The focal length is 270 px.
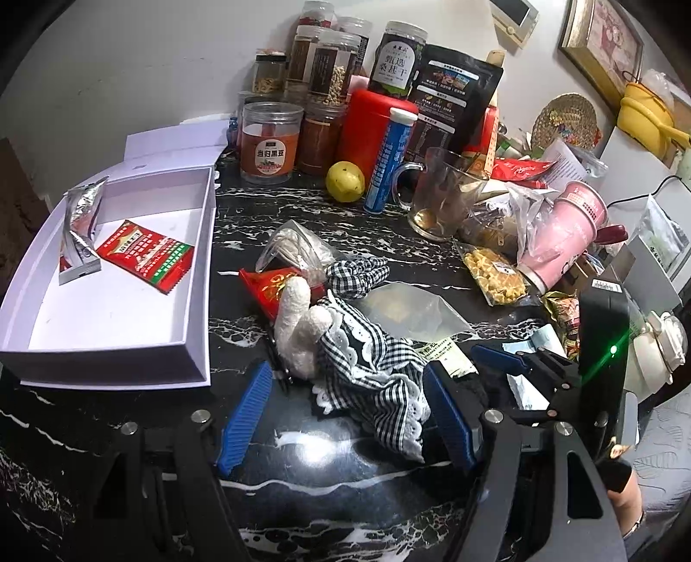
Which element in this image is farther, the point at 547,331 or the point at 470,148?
the point at 470,148

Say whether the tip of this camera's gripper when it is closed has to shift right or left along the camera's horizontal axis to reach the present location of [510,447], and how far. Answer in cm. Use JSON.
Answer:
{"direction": "right", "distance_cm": 4.8}

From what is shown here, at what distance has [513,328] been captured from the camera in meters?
0.272

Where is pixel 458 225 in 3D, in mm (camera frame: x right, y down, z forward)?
(156, -92, 332)

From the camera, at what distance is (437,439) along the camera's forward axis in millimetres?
173

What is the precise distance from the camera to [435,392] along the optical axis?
98 millimetres

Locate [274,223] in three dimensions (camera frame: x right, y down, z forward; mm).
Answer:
(-82, -81, 293)

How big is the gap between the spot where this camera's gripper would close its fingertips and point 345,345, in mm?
18

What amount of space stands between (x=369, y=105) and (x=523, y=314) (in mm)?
343

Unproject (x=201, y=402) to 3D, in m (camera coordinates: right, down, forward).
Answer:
(-0.099, 0.076, 0.154)

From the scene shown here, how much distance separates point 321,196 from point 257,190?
3.59 inches

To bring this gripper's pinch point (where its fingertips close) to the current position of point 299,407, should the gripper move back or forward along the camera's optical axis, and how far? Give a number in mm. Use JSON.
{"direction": "forward", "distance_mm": 41}

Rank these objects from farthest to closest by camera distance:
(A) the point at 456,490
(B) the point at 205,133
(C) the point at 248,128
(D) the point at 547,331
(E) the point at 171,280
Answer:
(B) the point at 205,133 → (C) the point at 248,128 → (D) the point at 547,331 → (E) the point at 171,280 → (A) the point at 456,490

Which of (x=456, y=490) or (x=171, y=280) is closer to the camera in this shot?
(x=456, y=490)

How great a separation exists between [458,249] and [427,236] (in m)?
0.045

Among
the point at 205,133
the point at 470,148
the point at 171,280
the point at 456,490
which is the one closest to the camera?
the point at 456,490

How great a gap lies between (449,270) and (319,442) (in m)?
0.246

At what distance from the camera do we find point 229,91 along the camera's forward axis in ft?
1.265

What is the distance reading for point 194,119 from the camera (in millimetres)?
405

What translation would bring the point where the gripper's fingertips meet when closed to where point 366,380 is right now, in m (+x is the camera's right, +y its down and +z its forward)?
(0.012, 0.014, 0.011)

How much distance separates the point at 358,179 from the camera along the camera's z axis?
321 millimetres

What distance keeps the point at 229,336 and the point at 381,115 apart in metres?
0.314

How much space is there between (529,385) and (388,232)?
0.252 metres

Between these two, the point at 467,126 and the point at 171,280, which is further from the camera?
the point at 467,126

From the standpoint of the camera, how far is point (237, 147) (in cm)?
38.8

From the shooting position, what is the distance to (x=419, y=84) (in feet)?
1.034

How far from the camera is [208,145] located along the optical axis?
39.0 centimetres
